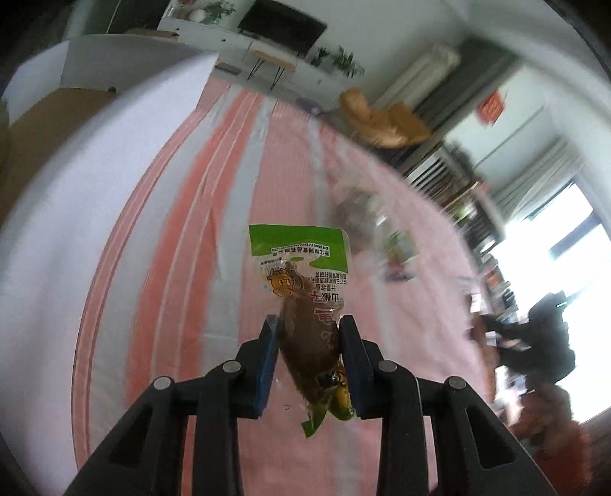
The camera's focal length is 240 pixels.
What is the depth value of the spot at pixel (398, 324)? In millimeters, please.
302

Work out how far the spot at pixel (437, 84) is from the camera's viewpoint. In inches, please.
72.0

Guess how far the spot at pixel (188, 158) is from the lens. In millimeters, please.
241

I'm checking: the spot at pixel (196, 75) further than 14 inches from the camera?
Nope.

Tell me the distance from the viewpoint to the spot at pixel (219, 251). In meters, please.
0.210

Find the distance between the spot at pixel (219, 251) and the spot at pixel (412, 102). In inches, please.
115.7

